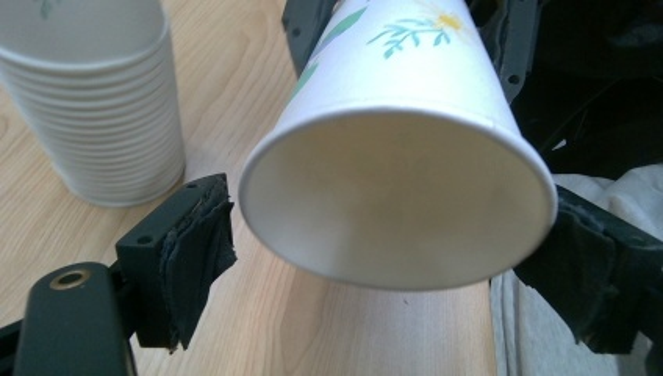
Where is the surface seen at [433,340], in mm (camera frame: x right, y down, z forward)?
(63, 94, 209)

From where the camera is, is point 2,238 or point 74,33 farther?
point 2,238

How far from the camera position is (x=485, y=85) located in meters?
0.07

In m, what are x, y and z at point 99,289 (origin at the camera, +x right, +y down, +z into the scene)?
(-0.042, 0.018, 0.061)

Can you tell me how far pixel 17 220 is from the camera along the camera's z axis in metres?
0.19

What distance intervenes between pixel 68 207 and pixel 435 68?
0.22 meters

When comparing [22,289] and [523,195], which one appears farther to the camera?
[22,289]

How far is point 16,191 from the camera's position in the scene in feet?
0.64

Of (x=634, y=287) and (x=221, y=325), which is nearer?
(x=634, y=287)

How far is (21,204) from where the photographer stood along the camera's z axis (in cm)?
19.1

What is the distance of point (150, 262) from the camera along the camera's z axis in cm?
6.6

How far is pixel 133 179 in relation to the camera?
0.628ft

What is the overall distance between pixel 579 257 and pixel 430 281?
0.04 m

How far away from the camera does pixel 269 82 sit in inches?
12.04

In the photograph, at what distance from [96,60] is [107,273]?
0.10m

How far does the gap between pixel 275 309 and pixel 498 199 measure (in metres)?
0.16

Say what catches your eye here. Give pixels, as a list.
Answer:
- cup (407,141)

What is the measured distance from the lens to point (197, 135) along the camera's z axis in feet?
0.82
